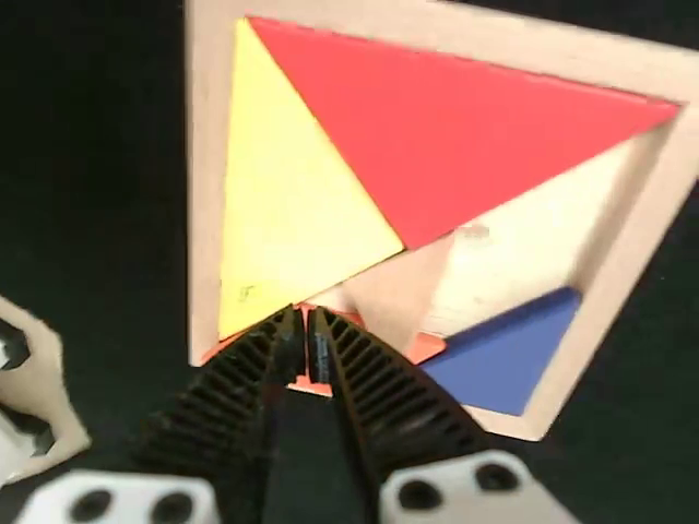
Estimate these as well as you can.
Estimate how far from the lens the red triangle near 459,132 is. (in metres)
0.119 metres
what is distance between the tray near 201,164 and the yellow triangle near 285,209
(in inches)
1.0 inches
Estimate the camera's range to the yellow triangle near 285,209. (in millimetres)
136 millimetres
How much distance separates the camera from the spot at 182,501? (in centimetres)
7.4 centimetres
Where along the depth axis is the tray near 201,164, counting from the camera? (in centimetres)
13.2 centimetres
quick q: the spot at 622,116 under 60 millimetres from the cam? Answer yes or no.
No
